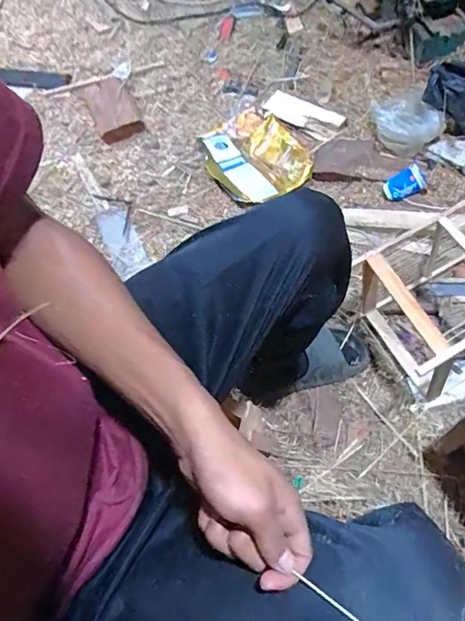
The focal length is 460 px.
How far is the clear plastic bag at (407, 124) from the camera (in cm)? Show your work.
Edges: (376, 134), (443, 114)
Physical span ≈ 16.6 cm
Apparent span = sqrt((443 - 376)^2 + (134 - 114)^2) = 70 px
Depth = focal length * physical span / apparent span = 460 * 16.6 / 70 = 109.1 cm
